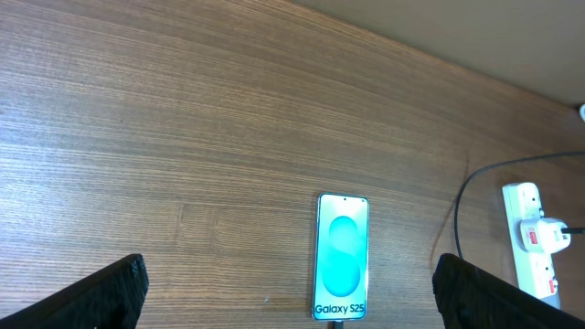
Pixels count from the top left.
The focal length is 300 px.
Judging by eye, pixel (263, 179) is 34.9 centimeters from the camera.
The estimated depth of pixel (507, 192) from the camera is 48.2 centimeters.
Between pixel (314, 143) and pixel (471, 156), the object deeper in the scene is pixel (471, 156).
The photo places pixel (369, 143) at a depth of 41.1 centimeters.
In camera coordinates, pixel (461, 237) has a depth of 44.1 centimeters.
